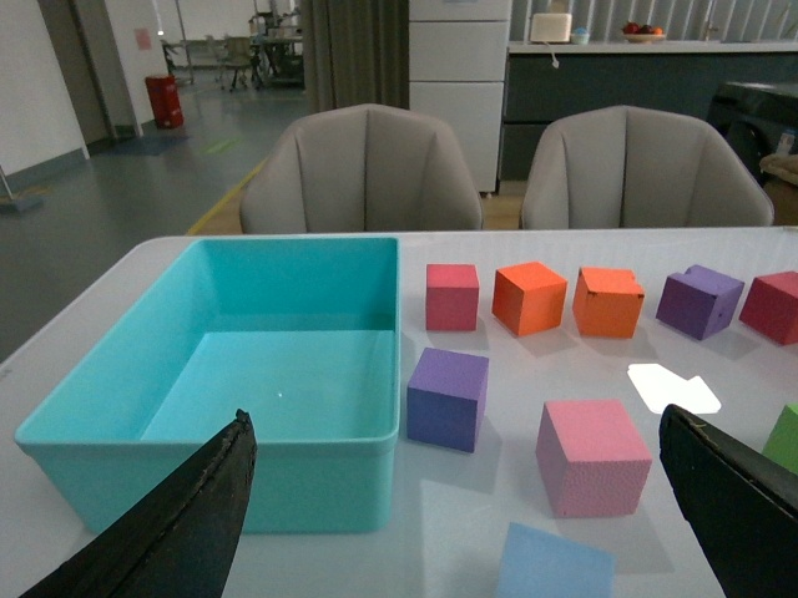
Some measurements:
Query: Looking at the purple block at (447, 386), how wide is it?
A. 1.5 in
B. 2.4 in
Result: B
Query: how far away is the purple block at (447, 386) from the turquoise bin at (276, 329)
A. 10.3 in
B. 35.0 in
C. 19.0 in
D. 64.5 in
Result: A
